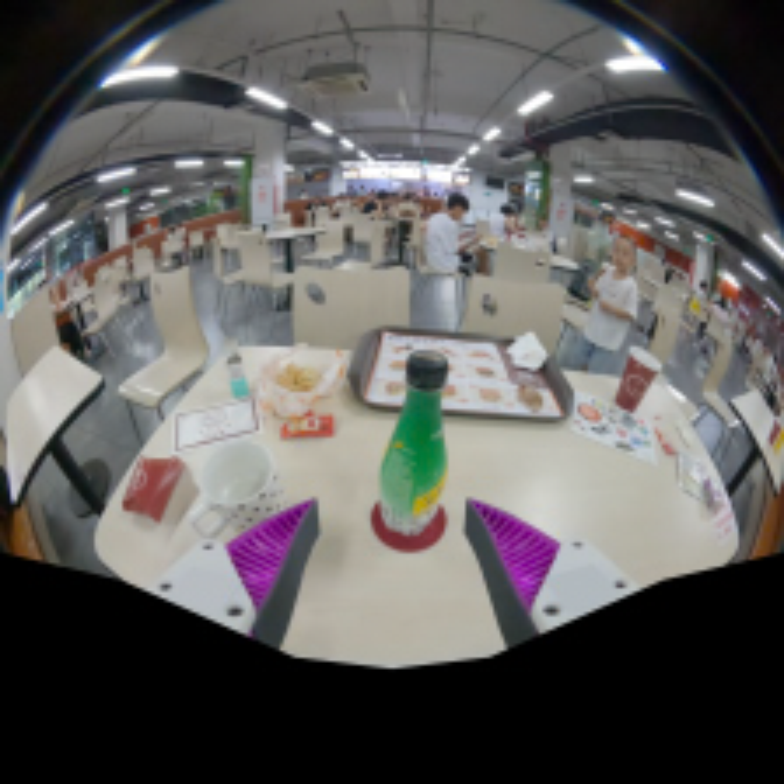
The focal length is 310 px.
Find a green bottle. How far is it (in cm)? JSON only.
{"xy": [414, 460], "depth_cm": 23.0}
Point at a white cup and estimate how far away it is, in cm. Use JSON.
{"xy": [239, 484], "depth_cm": 33.9}
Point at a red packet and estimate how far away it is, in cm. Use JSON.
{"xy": [152, 488], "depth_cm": 29.0}
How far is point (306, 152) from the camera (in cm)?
534.6
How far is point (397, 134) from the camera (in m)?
4.830
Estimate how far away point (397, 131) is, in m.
4.656
